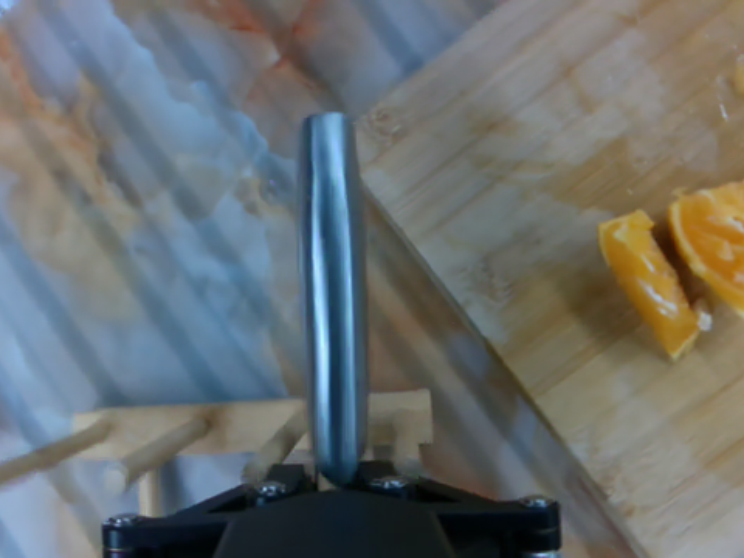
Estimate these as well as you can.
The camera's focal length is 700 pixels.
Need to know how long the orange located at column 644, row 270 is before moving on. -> Approximately 5.9 centimetres
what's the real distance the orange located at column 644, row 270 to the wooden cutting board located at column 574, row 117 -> Approximately 7.0 centimetres
